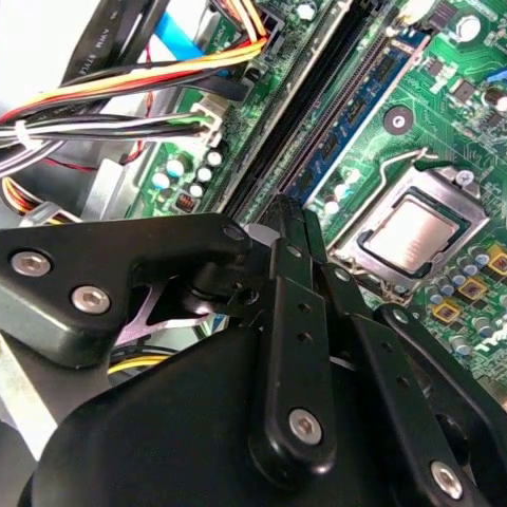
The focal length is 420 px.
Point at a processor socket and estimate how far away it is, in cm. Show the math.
Location: (405, 232)
Edges: (367, 272), (454, 184)
Size in the image = sqrt((454 - 367)^2 + (272 - 184)^2) = 124 px
True size: about 5.6 cm
Distance from the camera = focal length * true size / size in the image = 420 * 5.6 / 124 = 19.0 cm
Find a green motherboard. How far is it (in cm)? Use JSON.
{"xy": [435, 169], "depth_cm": 17.7}
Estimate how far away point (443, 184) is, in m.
0.18
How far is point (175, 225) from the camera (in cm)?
10.9
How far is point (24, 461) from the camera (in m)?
0.22
